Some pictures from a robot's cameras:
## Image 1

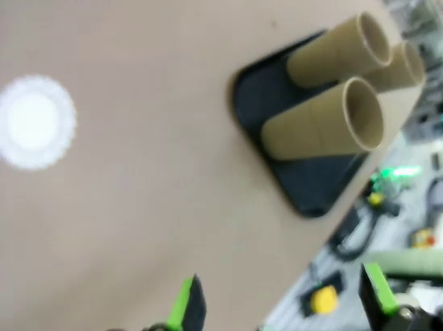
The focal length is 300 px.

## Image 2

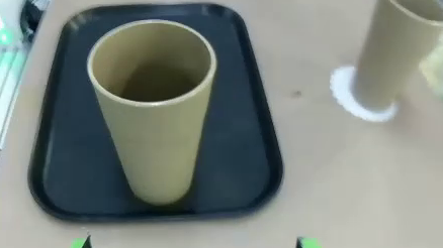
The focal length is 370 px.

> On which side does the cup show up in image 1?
Right.
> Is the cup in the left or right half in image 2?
Left.
